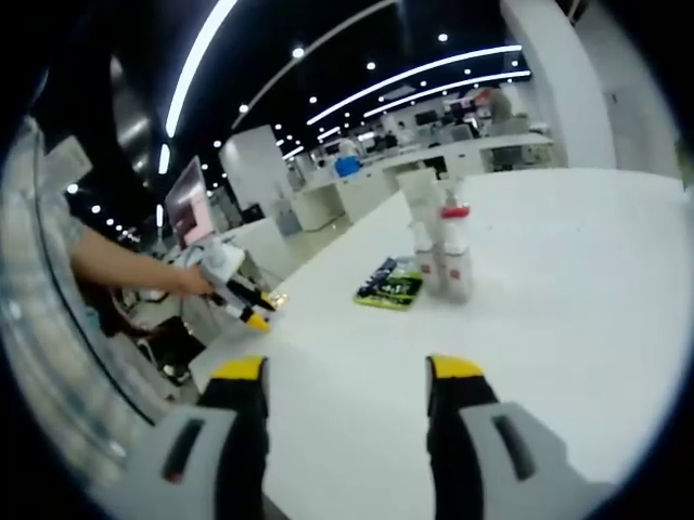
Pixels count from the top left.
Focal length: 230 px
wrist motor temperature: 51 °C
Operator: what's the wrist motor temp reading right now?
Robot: the wrist motor is reading 51 °c.
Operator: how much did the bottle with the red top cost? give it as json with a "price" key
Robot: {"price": "can't tell from the photo"}
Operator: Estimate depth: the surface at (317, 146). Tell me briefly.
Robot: Close to 202.9 in.
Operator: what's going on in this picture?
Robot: a gripper with yellow-tipped fingers is over a white table with some bottles and a packet on it, while a person on the left holds another gripper in a big office-like room.
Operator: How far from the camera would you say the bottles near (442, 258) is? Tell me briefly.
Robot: I'd say 11.2 in.
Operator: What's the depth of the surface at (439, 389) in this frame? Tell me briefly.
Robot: Looks like 2.8 in.
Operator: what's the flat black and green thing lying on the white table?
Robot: a small shiny packet
